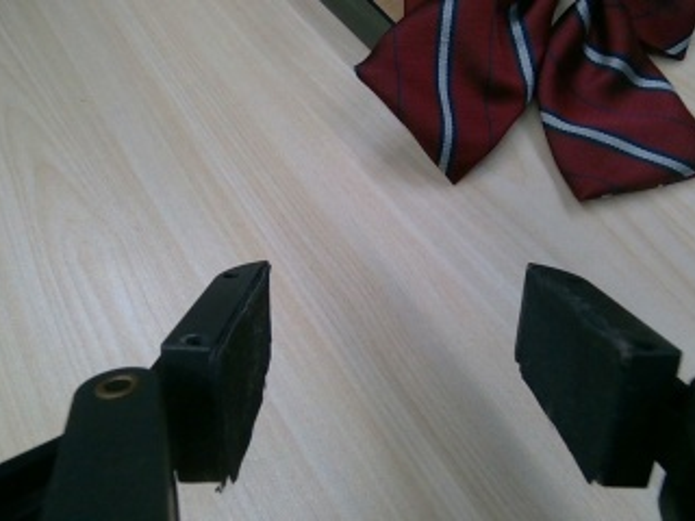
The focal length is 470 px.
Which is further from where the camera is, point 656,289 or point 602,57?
point 602,57

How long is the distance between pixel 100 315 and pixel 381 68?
0.489ft

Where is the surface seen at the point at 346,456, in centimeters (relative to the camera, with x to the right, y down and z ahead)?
(0.0, 6.9, 16.4)

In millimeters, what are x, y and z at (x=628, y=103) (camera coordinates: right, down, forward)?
(116, -65, 193)

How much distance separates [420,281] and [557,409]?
98mm

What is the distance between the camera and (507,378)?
168mm

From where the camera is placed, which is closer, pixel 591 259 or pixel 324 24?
pixel 591 259

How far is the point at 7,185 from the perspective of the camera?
0.721 feet

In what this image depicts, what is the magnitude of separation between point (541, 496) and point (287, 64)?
8.20 inches

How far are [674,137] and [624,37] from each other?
4.6 cm

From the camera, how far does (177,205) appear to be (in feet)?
0.68

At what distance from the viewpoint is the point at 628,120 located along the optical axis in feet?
0.62

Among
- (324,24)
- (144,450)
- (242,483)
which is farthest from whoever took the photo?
(324,24)

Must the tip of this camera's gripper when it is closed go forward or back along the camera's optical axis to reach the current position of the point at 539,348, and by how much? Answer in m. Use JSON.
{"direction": "back", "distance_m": 0.020}

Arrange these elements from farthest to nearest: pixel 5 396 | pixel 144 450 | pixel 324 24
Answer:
pixel 324 24 > pixel 5 396 > pixel 144 450

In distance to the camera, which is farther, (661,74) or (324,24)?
(324,24)

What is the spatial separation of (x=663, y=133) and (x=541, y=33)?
0.204 feet

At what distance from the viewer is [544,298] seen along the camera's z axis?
0.298 feet

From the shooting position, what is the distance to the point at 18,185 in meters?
0.22

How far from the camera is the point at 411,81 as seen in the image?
7.08 inches

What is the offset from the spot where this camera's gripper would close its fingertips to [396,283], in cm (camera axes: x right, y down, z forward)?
(1.0, 0.0, 7.2)

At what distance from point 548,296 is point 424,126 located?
0.11m

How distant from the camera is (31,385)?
185 millimetres

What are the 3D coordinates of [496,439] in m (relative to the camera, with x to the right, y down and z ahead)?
(0.051, 0.062, 0.161)

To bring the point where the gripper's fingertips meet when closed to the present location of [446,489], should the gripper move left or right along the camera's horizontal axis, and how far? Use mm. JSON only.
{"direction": "right", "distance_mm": 24}

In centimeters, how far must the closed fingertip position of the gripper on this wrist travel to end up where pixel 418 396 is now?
7.1

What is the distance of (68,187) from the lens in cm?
21.5
